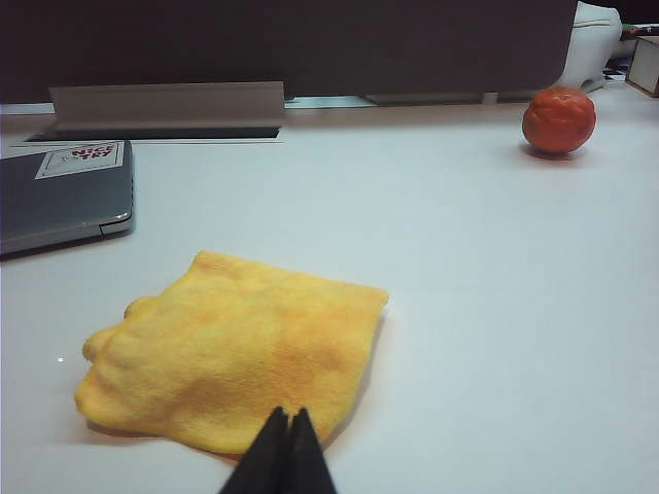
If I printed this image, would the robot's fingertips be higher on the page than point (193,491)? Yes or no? yes
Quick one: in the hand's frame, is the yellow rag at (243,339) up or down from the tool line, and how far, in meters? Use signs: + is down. 0.108
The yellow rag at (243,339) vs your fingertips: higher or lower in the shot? higher
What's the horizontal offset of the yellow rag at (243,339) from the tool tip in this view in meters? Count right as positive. -0.048
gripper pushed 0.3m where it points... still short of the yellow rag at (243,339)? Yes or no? no
